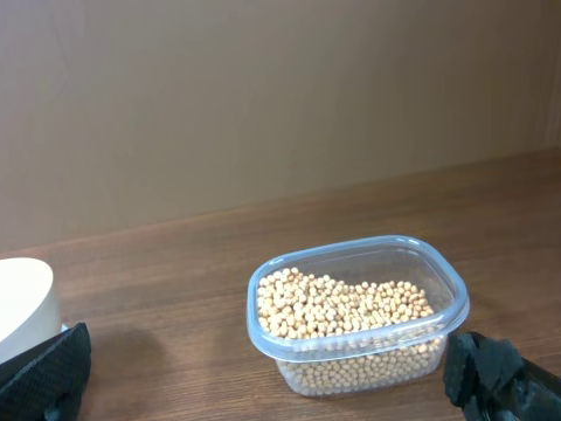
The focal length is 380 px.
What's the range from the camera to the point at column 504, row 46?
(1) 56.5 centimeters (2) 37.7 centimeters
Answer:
1
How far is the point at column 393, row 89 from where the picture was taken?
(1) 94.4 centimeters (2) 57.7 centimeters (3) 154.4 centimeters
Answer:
2
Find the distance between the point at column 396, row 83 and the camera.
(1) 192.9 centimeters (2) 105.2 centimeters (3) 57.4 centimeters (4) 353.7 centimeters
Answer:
3
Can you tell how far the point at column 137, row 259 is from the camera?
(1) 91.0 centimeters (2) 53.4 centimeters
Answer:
2
